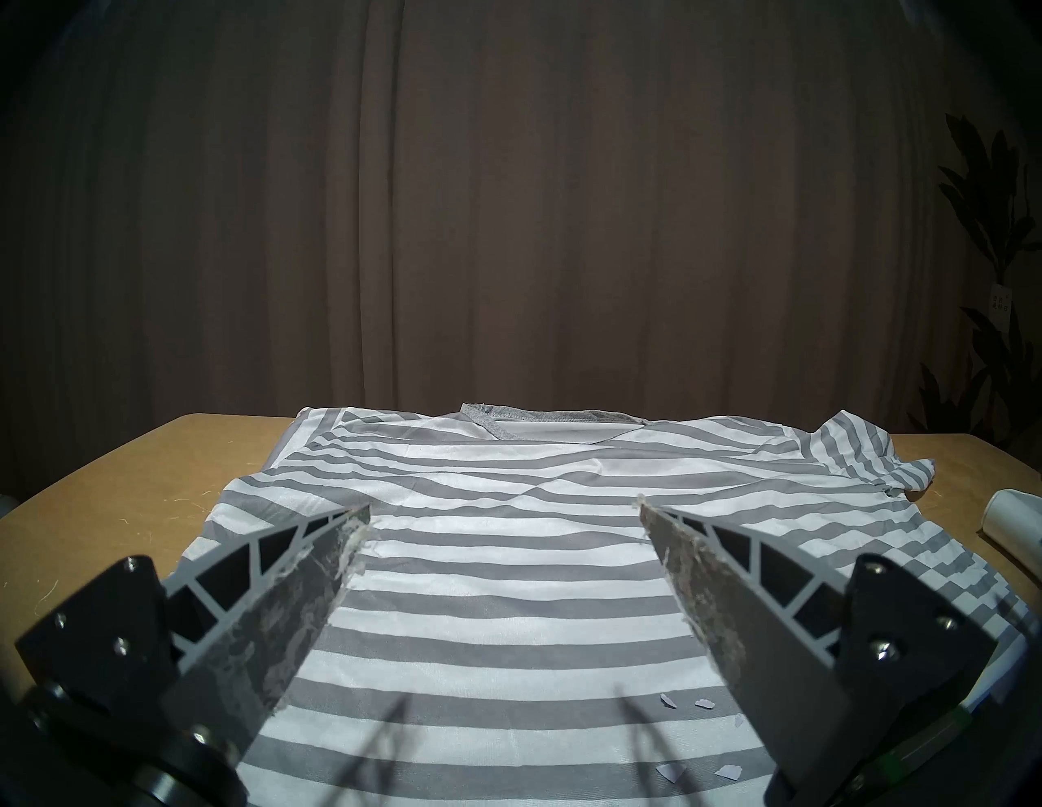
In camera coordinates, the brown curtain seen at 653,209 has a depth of 947 millimetres.
